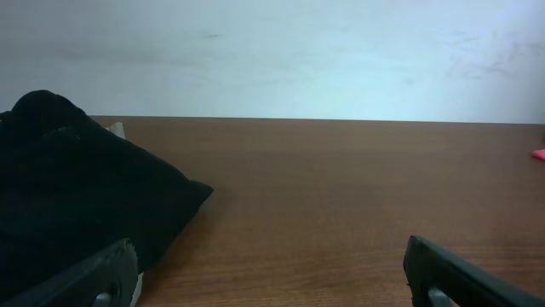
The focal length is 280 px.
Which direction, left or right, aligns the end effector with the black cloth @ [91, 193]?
Left
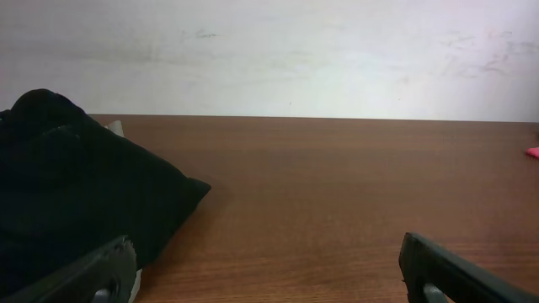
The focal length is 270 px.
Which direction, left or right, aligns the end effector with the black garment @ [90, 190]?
Left
